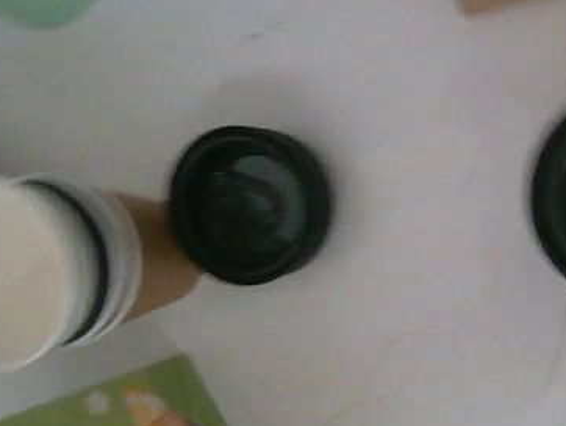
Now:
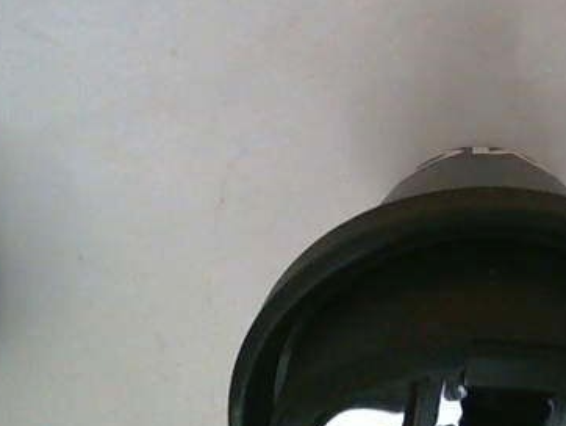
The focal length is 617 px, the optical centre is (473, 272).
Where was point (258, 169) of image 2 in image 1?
[491, 153]
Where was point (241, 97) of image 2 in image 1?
[489, 114]
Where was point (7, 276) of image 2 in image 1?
[341, 212]
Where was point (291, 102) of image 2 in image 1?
[514, 117]
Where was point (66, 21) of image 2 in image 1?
[408, 76]
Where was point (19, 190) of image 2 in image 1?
[361, 162]
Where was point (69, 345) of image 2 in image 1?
[363, 257]
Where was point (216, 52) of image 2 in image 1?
[480, 91]
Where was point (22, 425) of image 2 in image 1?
[321, 311]
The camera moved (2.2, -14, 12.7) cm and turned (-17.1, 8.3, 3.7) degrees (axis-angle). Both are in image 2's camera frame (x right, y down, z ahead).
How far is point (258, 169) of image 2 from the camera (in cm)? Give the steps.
Same point in image 1: (491, 153)
Lens distortion: small
Without the rotation = (491, 153) rotated by (17.1, -8.3, -3.7) degrees = (382, -56)
Disparity in y = -56 − 169 = -225 px
Pixels from centre = -56 − 272 = -328 px
Depth = (focal length × move down − pixels from centre × move ahead) ÷ disparity = (617 × (-14) − (-328) × 12.7) ÷ (-225) = (-8638 − (-4165.6)) ÷ (-225) = -4472.4 ÷ (-225) = 19.9 cm
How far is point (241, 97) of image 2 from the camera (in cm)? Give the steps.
Same point in image 1: (489, 114)
Lens distortion: small
Without the rotation = (489, 114) rotated by (17.1, -8.3, -3.7) degrees = (376, -106)
Disparity in y = -106 − 97 = -203 px
Pixels from centre = -106 − 272 = -378 px
Depth = (focal length × move down − pixels from centre × move ahead) ÷ disparity = (617 × (-14) − (-378) × 12.7) ÷ (-203) = (-8638 − (-4800.6)) ÷ (-203) = -3837.4 ÷ (-203) = 18.9 cm
